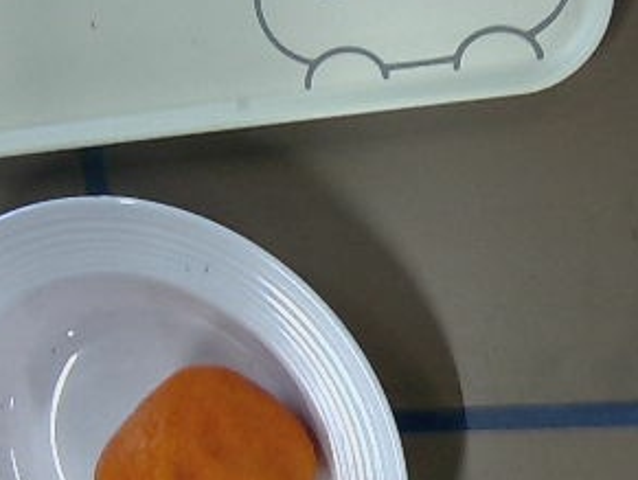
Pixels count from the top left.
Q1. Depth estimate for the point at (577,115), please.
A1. Around 35.1 cm

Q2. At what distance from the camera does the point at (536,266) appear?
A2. Around 36.7 cm

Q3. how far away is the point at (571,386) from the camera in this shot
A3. Around 37.2 cm

